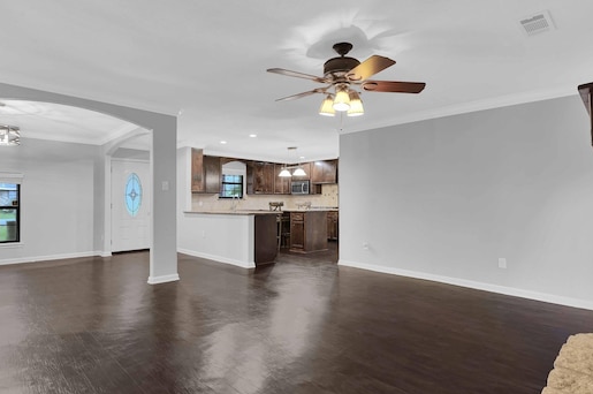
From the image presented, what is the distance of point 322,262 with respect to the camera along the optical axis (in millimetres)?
6749

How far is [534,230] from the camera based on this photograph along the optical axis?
4.17 m

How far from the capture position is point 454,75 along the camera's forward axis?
3751 millimetres

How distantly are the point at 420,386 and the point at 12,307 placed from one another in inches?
169

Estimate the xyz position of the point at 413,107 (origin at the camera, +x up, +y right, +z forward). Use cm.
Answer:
(125, 165, 500)

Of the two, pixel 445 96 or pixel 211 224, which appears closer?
pixel 445 96

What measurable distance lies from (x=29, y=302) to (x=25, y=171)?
380 cm

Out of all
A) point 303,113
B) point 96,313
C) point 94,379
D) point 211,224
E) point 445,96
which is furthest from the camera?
point 211,224

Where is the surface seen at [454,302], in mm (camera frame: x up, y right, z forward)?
(-1217, 1821, 4016)

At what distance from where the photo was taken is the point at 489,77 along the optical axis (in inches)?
150

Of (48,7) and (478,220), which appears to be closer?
(48,7)

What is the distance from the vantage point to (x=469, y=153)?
476cm

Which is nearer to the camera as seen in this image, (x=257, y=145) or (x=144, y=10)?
(x=144, y=10)

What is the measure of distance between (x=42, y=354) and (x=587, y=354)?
11.4 feet

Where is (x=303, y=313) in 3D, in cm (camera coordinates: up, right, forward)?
(-122, 7, 365)

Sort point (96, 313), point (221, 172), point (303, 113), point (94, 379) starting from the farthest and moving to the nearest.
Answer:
point (221, 172) → point (303, 113) → point (96, 313) → point (94, 379)

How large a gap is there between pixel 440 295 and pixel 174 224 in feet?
12.2

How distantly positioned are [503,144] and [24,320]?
18.6 feet

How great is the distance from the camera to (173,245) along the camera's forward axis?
16.9 feet

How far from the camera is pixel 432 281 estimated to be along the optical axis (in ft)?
16.4

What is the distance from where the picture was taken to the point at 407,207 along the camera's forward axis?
539cm

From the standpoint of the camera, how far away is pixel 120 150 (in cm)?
789

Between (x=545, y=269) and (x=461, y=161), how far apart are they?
1.66 metres
